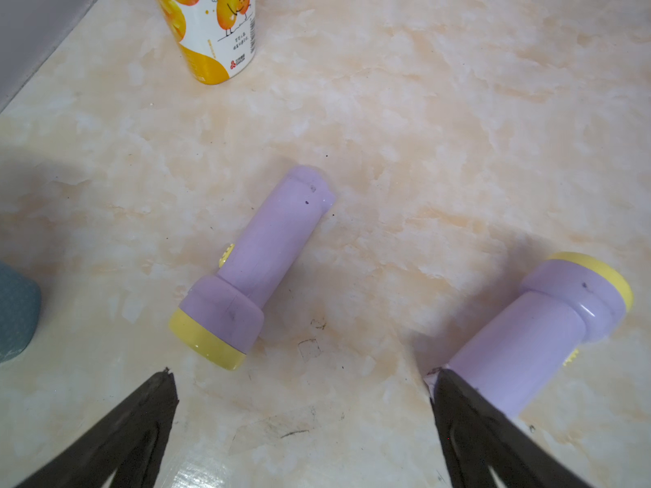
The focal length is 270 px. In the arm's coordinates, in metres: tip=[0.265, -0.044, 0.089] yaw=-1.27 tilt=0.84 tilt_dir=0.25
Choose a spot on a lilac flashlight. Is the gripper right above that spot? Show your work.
Lilac flashlight: pixel (265, 262)
Where the gripper would land: (292, 371)
Offset right in the image ≈ -0.017 m
Offset up in the image ≈ 0.056 m
Image right, in the arm's axes = (cos(yaw), sin(yaw)) = (cos(-1.27), sin(-1.27)) = (0.296, -0.955)
Image up, in the arm's axes = (-sin(yaw), cos(yaw)) = (0.955, 0.296)
Move = offset right × image right + offset up × image up = -0.017 × (0.296, -0.955) + 0.056 × (0.955, 0.296) = (0.048, 0.033) m
Goal = tip + move = (0.265, -0.044) + (0.048, 0.033) = (0.313, -0.011) m
Length of the move = √(0.048² + 0.033²) = 0.058 m
Lined up (within 0.02 m)? 0.058 ≥ 0.02, so no
